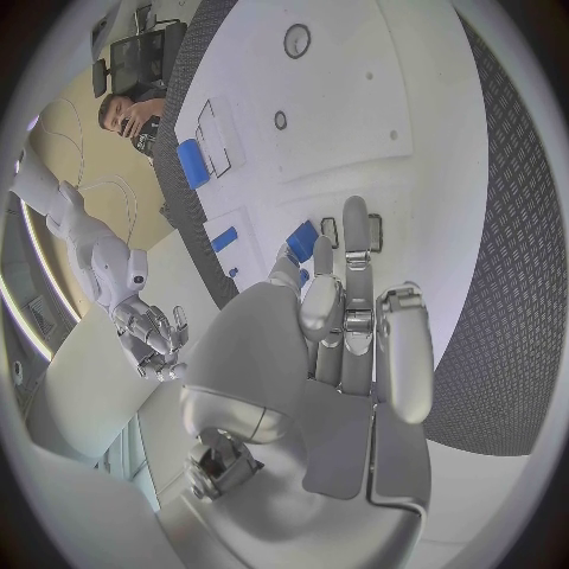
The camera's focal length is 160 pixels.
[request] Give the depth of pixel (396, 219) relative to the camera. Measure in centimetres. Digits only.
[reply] 8.8
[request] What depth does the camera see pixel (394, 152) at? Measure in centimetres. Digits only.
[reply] 6.7
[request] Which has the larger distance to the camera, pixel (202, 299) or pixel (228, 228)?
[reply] pixel (202, 299)
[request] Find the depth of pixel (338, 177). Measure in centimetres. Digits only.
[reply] 10.2
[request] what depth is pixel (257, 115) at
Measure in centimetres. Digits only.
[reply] 10.9
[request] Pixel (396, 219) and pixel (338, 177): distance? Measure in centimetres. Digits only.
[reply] 4.7
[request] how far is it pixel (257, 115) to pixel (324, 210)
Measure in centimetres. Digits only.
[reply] 9.1
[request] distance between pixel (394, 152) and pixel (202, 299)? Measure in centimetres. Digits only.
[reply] 176.1
